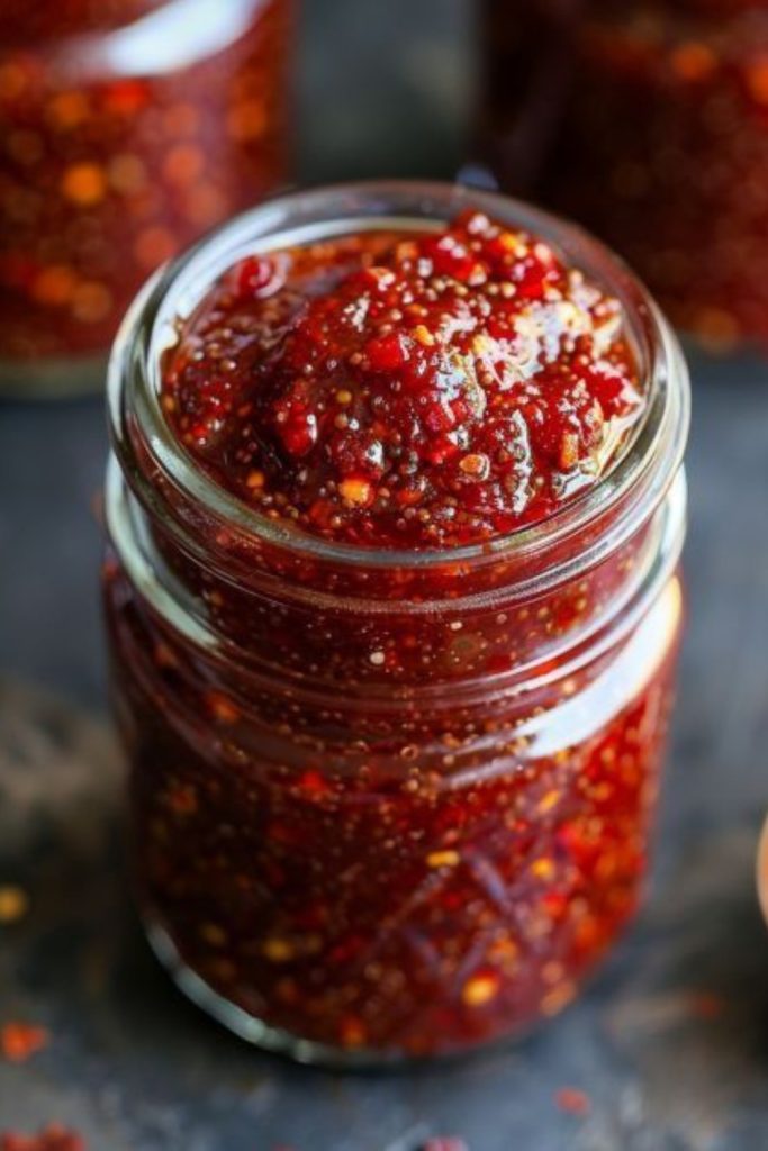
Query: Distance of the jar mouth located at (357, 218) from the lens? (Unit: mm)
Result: Its depth is about 407 mm.
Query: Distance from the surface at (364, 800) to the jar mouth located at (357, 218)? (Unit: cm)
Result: I get 7.7 cm.
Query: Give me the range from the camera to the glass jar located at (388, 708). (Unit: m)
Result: Roughly 0.377 m.
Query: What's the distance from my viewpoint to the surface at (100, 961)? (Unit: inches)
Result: Looks like 17.4 in.
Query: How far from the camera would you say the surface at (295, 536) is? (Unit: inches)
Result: I'd estimate 14.4 in.
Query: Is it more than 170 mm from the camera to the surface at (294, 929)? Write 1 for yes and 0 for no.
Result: 1
